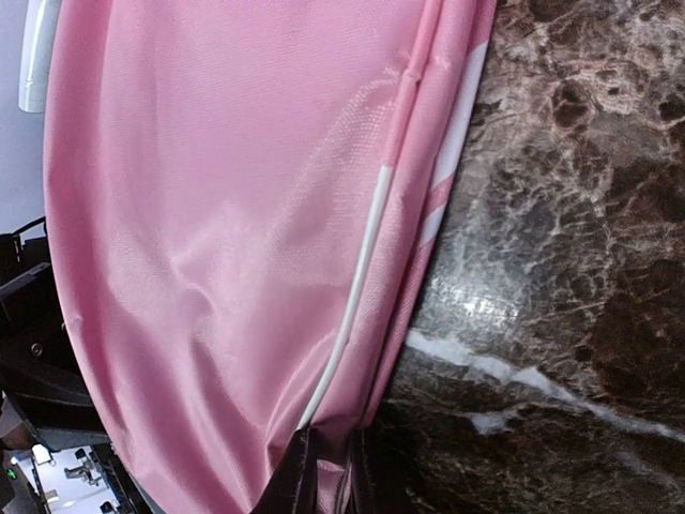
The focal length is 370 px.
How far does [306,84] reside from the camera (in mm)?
74

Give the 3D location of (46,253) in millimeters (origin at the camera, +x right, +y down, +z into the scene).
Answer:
(-415, -7, 421)

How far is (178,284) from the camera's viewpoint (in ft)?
0.384

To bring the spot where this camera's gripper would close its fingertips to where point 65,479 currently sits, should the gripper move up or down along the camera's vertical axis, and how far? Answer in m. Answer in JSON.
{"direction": "down", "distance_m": 1.966}

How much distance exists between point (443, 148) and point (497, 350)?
0.134ft

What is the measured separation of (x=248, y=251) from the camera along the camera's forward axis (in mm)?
93

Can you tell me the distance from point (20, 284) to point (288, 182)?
168 mm

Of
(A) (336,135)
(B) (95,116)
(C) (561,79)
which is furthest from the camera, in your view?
(B) (95,116)

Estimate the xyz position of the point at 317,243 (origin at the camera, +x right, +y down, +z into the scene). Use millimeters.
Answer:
(-3, -3, 81)

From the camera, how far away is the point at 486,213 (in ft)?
0.209

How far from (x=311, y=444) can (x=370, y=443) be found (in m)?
0.014

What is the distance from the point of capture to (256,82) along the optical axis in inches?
3.22

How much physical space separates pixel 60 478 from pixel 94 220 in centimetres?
378.3

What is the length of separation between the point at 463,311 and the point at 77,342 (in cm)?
15.5

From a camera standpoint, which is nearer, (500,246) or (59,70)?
(500,246)

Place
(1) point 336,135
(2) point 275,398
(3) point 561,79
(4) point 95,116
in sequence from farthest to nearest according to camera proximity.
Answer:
(4) point 95,116, (2) point 275,398, (1) point 336,135, (3) point 561,79

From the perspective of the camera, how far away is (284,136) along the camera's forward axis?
81mm

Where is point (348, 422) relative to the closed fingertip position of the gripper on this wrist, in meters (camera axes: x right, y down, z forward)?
(0.004, -0.011, -0.008)

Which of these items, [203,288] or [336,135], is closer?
[336,135]

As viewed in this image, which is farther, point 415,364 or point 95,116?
point 95,116

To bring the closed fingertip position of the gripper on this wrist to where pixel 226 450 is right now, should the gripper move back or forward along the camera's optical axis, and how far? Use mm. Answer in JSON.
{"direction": "forward", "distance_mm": 21}

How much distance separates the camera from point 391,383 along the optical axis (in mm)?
87

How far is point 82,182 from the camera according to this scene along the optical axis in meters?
0.131

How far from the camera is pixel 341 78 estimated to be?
0.069 meters

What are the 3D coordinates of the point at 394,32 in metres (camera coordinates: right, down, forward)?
(0.012, -0.043, 0.060)

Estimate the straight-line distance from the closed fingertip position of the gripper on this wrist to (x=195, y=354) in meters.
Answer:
0.057

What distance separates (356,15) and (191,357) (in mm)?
115
